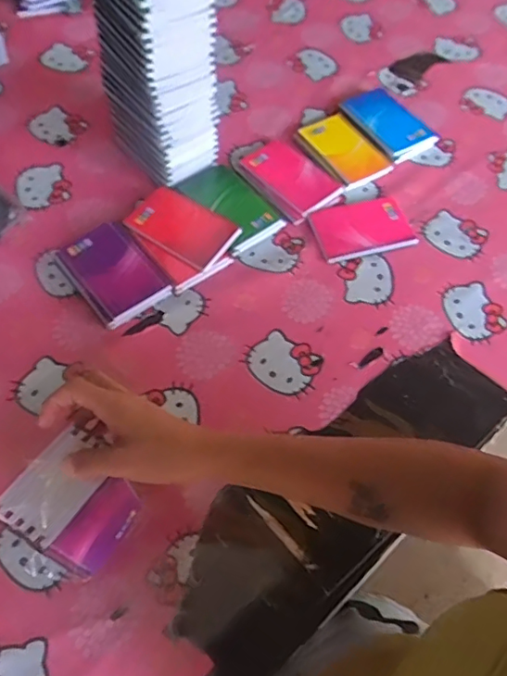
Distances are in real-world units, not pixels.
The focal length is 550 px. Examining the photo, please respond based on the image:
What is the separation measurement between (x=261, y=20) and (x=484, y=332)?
2.354 ft

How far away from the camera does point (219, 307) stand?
2.233 feet

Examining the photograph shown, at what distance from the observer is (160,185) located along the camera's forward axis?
763 millimetres

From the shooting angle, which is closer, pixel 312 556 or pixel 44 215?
pixel 312 556

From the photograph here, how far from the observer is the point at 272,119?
2.854 ft

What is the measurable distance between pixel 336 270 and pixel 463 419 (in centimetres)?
24.2

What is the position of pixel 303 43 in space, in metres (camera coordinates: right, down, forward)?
(0.088, -0.522, 0.981)

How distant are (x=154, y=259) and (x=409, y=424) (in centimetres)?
36.9

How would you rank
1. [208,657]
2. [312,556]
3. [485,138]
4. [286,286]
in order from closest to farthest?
[208,657]
[312,556]
[286,286]
[485,138]

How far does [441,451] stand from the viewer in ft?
1.415

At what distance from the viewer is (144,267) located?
672 mm

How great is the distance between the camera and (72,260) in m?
0.677

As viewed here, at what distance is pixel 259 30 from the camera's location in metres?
1.002

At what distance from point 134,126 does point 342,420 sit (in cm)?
47.1

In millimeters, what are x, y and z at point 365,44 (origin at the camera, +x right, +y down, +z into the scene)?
(204, -533, 1009)

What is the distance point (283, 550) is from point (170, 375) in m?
0.228

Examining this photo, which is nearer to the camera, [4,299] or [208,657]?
[208,657]

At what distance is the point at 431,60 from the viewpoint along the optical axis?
960 mm

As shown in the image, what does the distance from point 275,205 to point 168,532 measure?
463mm

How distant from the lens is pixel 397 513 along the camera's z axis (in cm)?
41.4

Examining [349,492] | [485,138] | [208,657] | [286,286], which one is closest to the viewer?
[349,492]

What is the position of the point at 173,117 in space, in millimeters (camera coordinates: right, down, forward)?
(-99, -273, 682)

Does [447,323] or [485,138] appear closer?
[447,323]
